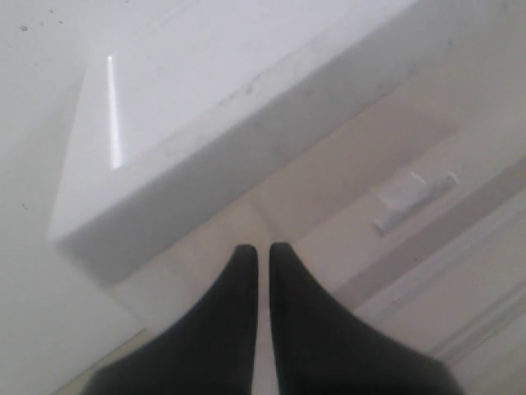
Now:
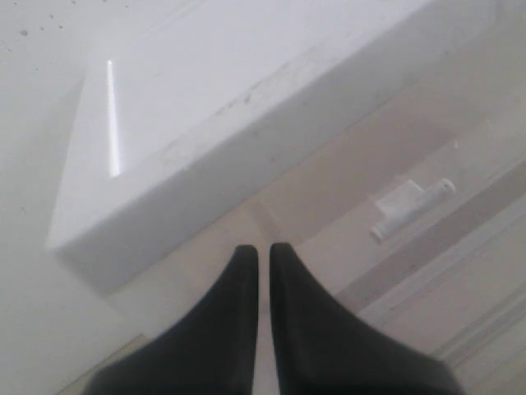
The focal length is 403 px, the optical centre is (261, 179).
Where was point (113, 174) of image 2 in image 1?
[114, 166]
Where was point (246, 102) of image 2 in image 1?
[247, 93]
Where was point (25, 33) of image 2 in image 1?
[25, 28]
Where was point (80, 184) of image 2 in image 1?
[81, 177]
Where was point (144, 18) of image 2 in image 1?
[143, 12]
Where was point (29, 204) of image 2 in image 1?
[31, 200]
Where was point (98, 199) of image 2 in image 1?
[99, 191]
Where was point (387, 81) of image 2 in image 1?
[390, 71]
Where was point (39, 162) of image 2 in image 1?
[40, 158]
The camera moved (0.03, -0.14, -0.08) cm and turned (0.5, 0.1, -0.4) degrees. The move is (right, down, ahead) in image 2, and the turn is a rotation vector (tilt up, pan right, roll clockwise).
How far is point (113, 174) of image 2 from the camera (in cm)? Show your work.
In image 1: (114, 166)
Lens distortion: small
Corrected for the turn = (114, 166) rotated by (-0.5, -0.1, 0.4) degrees = (113, 168)
Parallax in y = 168 − 174 = -6 px, too small to triangulate
Depth by eye ≈ 12.4 cm
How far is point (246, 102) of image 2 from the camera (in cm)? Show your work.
In image 1: (247, 93)
Lens distortion: small
Corrected for the turn = (247, 93) rotated by (-0.5, -0.1, 0.4) degrees = (247, 97)
Parallax in y = 97 − 102 = -5 px, too small to triangulate
Depth by eye ≈ 11.2 cm
